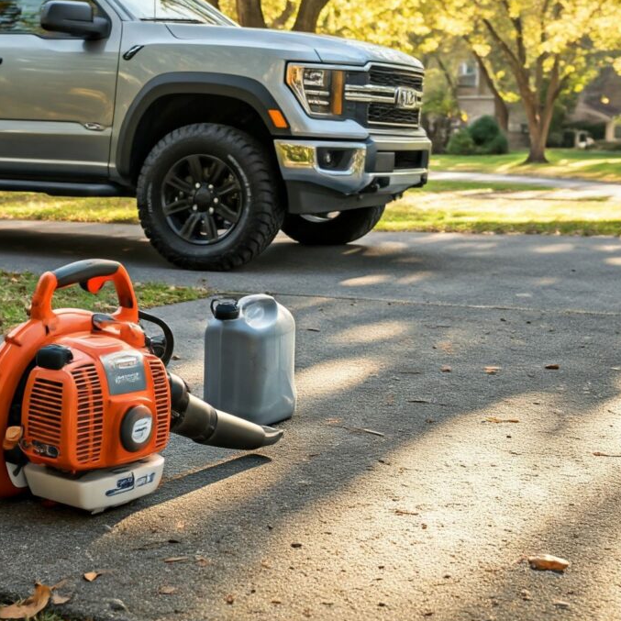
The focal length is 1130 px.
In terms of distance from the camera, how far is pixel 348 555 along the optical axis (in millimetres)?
2969

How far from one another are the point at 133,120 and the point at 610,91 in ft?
223

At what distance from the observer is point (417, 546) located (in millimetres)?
3035

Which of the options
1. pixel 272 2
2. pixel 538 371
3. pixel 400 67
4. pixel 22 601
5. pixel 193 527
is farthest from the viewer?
pixel 272 2

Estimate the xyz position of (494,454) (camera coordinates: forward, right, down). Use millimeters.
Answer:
(3857, 619, 484)

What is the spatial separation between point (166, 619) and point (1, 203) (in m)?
12.7

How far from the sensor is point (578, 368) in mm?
5147

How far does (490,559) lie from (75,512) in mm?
1182

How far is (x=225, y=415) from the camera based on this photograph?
12.1ft

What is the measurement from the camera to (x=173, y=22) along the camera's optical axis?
318 inches

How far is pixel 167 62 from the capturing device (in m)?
7.76

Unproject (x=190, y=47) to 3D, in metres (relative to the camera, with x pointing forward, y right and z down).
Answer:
(7.72, -0.83, -1.83)

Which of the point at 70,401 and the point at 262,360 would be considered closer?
the point at 70,401

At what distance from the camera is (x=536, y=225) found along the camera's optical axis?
1206 cm

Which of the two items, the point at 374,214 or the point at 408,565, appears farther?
the point at 374,214

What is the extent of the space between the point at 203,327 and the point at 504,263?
3.57m

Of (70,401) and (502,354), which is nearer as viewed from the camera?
(70,401)

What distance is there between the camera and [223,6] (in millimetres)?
25323

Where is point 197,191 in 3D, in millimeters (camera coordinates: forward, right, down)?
(7895, -797, -842)

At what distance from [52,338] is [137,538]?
60 cm

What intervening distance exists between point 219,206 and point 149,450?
15.9 ft

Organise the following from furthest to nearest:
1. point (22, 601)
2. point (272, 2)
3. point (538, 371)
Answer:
point (272, 2) → point (538, 371) → point (22, 601)

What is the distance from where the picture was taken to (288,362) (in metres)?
4.22
